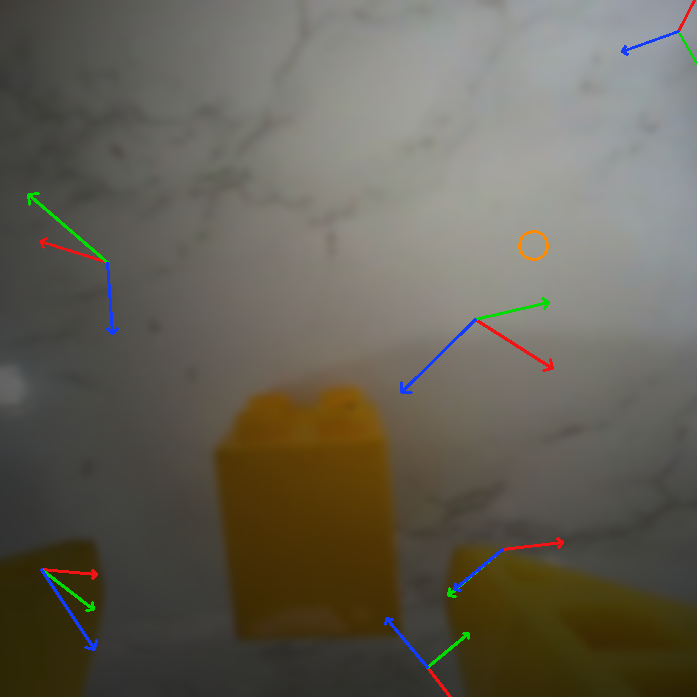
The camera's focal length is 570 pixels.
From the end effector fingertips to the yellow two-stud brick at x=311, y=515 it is 14 millimeters.
